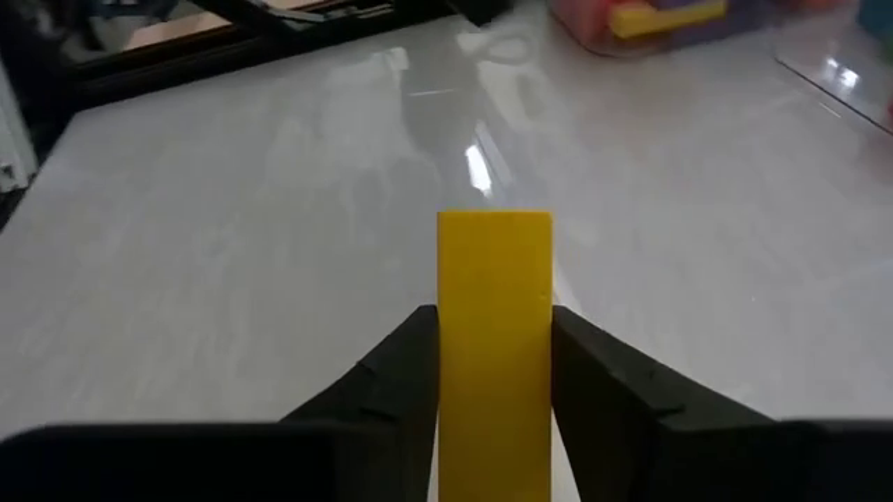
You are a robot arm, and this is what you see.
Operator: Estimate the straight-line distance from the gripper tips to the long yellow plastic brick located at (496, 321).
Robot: 1.2 cm
